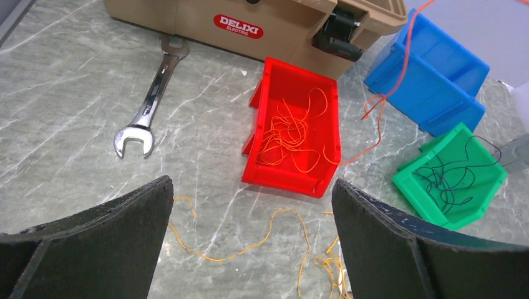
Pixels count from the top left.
(1) right or left: where does the green plastic bin at <448, 182> have to go to get to the red plastic bin at <287, 83>? Format: JSON
Solution: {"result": "left"}
(2) Using the green plastic bin at <448, 182> as the anchor, which vertical direction in the image is the red plastic bin at <287, 83>? Answer up or down. Format: JSON
Solution: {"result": "up"}
